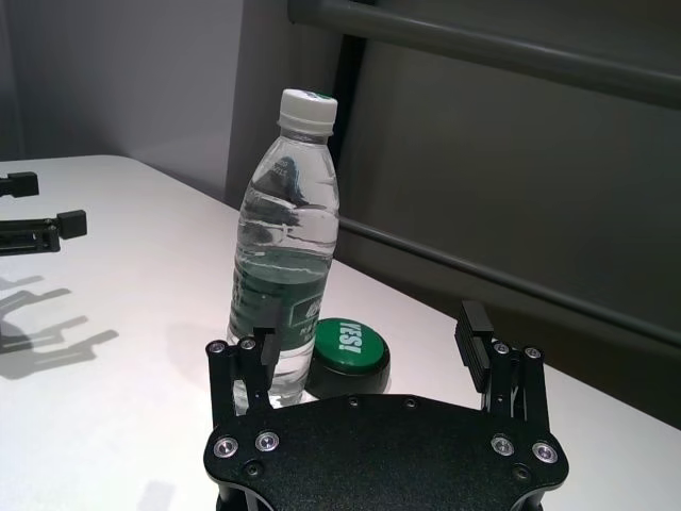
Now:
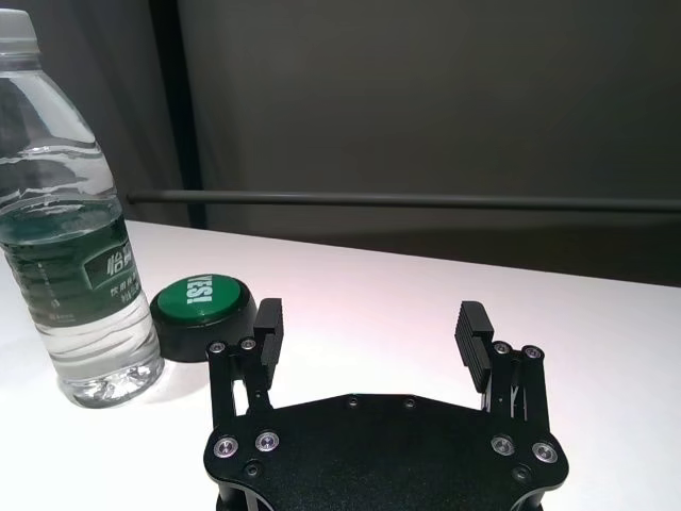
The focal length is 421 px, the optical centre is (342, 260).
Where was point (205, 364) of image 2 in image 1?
hidden
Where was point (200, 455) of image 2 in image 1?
hidden
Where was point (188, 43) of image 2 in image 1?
[371, 82]
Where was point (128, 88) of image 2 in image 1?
hidden
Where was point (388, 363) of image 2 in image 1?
hidden
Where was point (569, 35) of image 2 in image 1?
out of view
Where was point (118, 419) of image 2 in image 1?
hidden
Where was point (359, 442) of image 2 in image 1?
on the gripper
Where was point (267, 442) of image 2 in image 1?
on the gripper
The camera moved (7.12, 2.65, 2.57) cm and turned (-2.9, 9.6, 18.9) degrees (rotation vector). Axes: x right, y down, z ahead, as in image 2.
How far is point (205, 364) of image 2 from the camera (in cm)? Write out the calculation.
In image 1: hidden, so can't triangulate
Estimated depth: about 29.9 cm
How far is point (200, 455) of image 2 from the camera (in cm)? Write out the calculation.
In image 1: hidden, so can't triangulate
Estimated depth: about 23.6 cm
